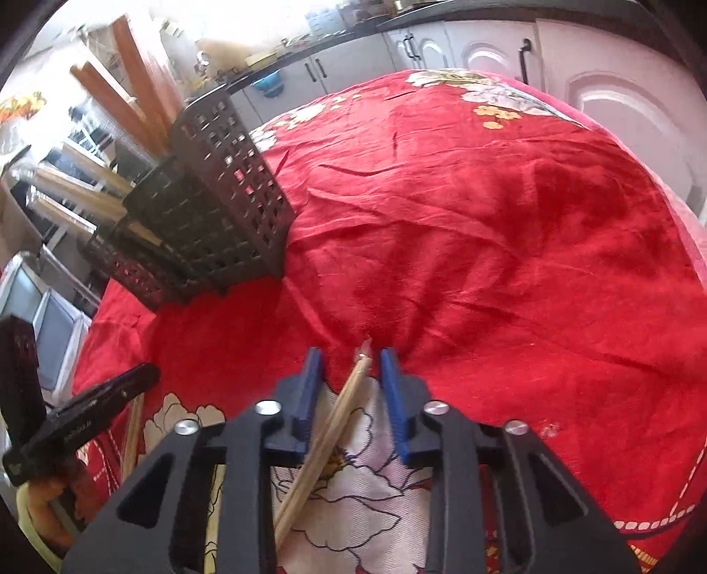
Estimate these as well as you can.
the spot at (x=249, y=364) distance from viewpoint: 14.0 cm.
farther object (the spot at (x=209, y=266) | the spot at (x=229, y=375)): The spot at (x=209, y=266).
the spot at (x=127, y=333) camera distance: 21.3 cm.
nearer the camera, the spot at (x=424, y=514) or the spot at (x=414, y=280): The spot at (x=424, y=514).
Distance (the spot at (x=414, y=280), the spot at (x=249, y=364)): 9.9 cm.
the spot at (x=237, y=258) distance to camera: 16.5 cm.
3D distance between the spot at (x=209, y=266) and the spot at (x=424, y=514): 18.9 cm.
